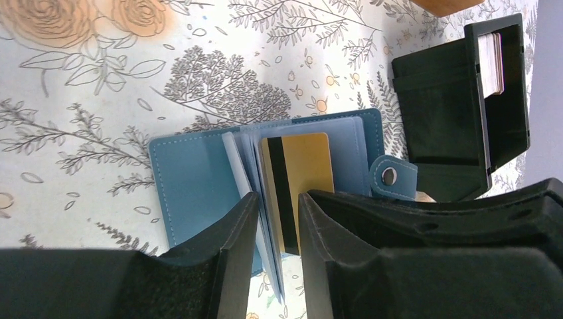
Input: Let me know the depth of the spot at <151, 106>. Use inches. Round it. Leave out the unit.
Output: 6
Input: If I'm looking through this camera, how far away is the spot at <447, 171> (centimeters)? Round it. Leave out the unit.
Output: 27
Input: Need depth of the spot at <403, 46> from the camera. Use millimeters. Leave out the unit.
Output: 300
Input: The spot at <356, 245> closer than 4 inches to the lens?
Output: yes
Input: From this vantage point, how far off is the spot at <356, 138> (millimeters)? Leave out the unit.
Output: 167
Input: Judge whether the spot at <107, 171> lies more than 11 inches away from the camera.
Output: no
